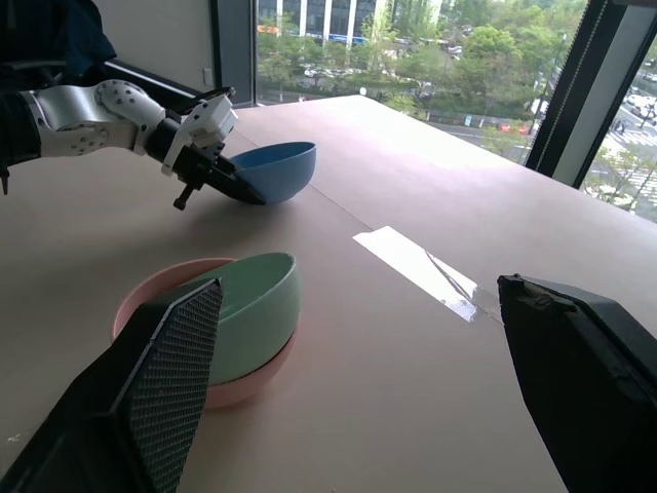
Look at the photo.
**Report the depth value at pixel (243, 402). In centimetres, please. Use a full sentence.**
Pixel (243, 402) lies at roughly 29.5 centimetres from the camera.

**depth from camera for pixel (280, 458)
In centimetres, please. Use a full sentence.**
Measured from the camera, pixel (280, 458) is 26.4 centimetres away.

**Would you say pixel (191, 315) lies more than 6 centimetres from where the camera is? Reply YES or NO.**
YES

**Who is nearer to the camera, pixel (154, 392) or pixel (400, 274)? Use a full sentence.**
In the comparison between pixel (154, 392) and pixel (400, 274), the closer to the camera is pixel (154, 392).

